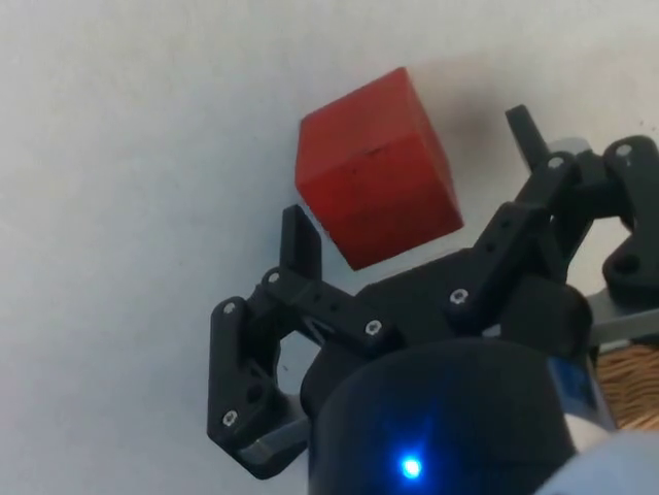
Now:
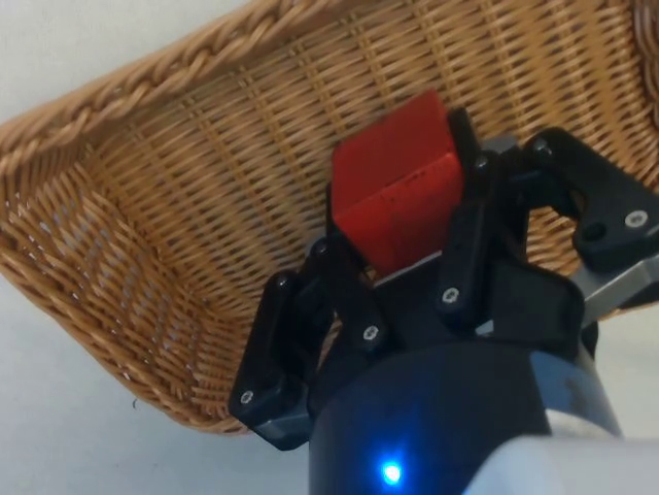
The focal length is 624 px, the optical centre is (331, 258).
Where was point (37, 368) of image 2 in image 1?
out of view
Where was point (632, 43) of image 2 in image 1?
out of view
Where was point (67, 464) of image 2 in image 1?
out of view
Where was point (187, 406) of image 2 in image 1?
out of view
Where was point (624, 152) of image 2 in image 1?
out of view
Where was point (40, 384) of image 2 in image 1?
out of view
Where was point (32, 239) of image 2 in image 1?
out of view
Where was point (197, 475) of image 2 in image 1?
out of view
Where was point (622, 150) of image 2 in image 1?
out of view
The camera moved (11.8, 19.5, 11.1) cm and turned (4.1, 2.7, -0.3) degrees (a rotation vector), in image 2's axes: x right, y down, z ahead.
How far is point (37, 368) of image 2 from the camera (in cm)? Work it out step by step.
Match in image 1: out of view, so can't triangulate
Estimated depth ~ 38.3 cm
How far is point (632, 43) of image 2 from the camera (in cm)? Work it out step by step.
Match in image 1: out of view, so can't triangulate
Estimated depth ~ 26.7 cm
